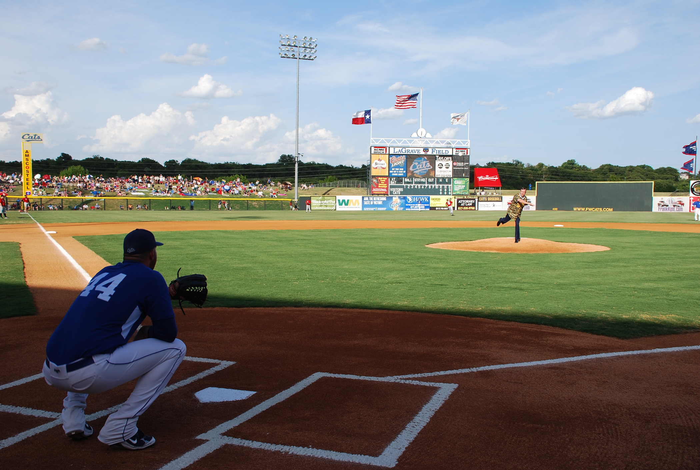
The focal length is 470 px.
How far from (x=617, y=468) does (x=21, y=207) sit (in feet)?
179

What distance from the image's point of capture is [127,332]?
317 centimetres

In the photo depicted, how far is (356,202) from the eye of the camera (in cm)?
5653

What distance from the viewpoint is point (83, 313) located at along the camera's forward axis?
9.98 feet

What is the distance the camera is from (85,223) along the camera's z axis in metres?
29.6

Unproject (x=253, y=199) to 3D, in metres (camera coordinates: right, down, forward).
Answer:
(-11.79, -4.38, 57.09)

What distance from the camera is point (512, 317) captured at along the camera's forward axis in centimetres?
698

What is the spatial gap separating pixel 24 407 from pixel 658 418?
502cm

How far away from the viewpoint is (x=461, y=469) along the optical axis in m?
2.88

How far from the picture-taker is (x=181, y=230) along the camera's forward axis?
24.8 m

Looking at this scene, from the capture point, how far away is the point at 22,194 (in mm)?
53156

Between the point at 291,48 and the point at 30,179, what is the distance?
31.8m

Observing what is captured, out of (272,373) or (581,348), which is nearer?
(272,373)

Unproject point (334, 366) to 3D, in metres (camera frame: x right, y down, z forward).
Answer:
(-0.16, 1.36, 4.83)

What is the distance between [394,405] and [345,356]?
55.5 inches

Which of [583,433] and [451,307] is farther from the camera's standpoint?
[451,307]

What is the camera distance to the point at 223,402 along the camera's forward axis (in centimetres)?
389

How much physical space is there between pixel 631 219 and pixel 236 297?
3758 centimetres

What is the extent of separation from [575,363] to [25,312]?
25.4ft

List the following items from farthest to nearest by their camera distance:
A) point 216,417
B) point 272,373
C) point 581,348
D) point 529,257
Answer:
point 529,257
point 581,348
point 272,373
point 216,417

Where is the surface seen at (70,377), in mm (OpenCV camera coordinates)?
(-1798, 915, 3008)

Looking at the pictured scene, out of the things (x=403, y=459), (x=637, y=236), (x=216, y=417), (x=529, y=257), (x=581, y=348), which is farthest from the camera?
(x=637, y=236)

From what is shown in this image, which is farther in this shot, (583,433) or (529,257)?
(529,257)
